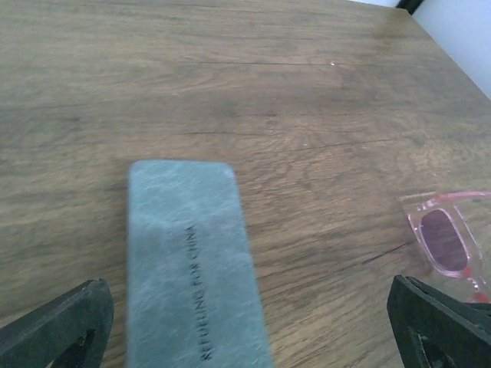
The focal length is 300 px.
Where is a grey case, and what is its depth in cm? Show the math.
Location: (195, 310)
Endpoints: (127, 264), (252, 264)
Size in the image = 252 - 127 = 125 px
Real size ≈ 6.5 cm
Distance = focal length × real size / size in the image = 300 × 6.5 / 125 = 15.6 cm
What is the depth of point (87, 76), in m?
0.24
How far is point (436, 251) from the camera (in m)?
0.25
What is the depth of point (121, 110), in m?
0.24
